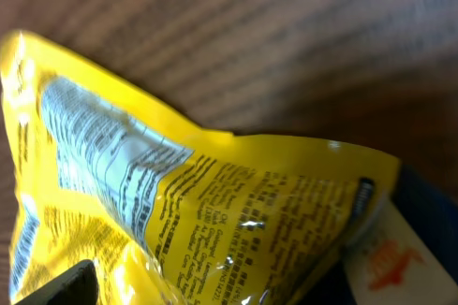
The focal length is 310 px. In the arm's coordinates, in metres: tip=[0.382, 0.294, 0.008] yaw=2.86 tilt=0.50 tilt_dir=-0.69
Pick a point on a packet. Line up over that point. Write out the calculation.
Packet: at (214, 216)
Going straight down, the gripper lands at: (198, 278)
Gap right in the picture ≈ 0.007 m
Gap up in the picture ≈ 0.025 m
Picture right, in the arm's axes = (cos(yaw), sin(yaw)) = (cos(2.86), sin(2.86)) = (-0.961, 0.278)
Picture up, in the arm's axes = (-sin(yaw), cos(yaw)) = (-0.278, -0.961)
Move = gap right · picture right + gap up · picture up = 0.007 · (-0.961, 0.278) + 0.025 · (-0.278, -0.961) = (-0.014, -0.022) m
Target = tip + move = (0.382, 0.294) + (-0.014, -0.022) = (0.368, 0.272) m
Length of the move = √((-0.014)² + (-0.022)²) = 0.026 m
Already lined up (within 0.02 m)? 0.026 ≥ 0.02, so no
